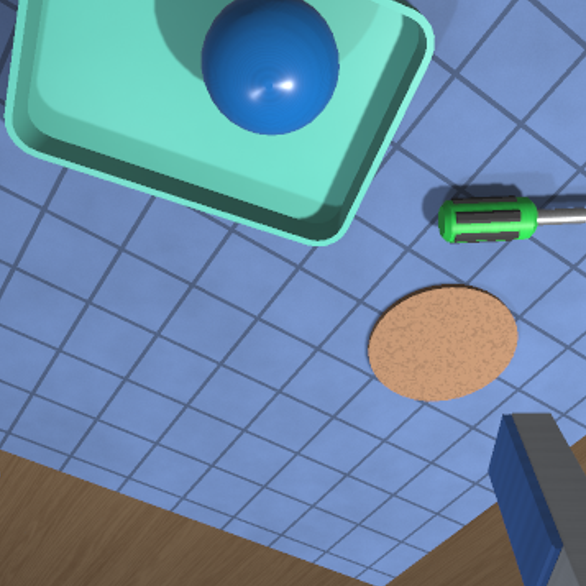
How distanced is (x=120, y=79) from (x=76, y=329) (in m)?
0.16

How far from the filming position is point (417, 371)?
0.38 m

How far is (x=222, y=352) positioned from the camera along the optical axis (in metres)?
0.37

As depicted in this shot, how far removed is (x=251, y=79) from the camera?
215 mm

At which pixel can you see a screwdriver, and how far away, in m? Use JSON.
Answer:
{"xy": [503, 219], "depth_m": 0.292}

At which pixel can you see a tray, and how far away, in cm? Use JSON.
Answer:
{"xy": [140, 58], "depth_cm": 26.4}

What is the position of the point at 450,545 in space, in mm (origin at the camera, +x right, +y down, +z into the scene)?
(445, 709, 1701)

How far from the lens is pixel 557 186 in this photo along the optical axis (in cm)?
30.5

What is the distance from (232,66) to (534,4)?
0.469 feet

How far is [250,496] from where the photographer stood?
1.502 feet

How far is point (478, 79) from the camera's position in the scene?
27.2 cm

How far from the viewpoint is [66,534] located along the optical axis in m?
1.65

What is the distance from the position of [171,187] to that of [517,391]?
10.33 inches

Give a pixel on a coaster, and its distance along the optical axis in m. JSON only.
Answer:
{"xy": [442, 342], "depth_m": 0.364}

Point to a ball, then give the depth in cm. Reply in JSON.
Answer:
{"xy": [270, 63], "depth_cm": 21.2}

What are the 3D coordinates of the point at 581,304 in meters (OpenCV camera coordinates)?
(0.175, 0.007, 0.352)

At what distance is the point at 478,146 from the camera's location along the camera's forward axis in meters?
0.29
